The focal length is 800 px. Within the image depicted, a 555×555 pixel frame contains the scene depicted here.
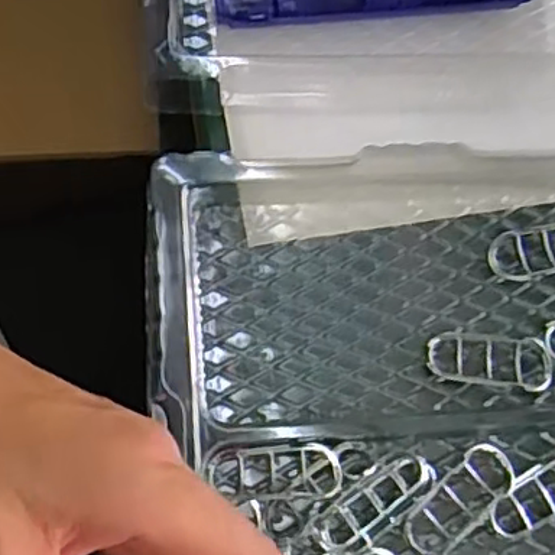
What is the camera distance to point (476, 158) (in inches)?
14.27

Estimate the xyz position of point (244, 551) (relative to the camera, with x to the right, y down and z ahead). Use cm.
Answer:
(-0.9, 7.5, 22.7)

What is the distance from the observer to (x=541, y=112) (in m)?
0.388

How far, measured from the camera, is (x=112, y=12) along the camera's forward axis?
57.8 cm

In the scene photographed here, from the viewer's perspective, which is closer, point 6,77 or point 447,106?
point 447,106

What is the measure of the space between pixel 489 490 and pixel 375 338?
0.249ft

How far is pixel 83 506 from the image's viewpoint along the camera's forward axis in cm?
20.9

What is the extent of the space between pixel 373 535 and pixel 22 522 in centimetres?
16.7

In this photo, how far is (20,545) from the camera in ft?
0.671

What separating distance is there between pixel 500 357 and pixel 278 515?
0.117m

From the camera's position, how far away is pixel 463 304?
0.362 meters

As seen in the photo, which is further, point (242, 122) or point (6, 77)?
point (6, 77)

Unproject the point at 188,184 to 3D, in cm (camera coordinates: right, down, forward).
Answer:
(-3.7, -3.9, 33.2)

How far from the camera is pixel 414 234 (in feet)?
1.200

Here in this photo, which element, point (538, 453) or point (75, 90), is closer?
point (538, 453)

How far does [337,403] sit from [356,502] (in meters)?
0.040

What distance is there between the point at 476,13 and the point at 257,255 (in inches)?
6.33

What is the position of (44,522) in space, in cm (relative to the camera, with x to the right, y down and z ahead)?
(-6.1, 6.3, 21.0)

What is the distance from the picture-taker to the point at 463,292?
363 mm

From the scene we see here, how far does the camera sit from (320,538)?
0.327m

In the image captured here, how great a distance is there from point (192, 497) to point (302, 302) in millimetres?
144
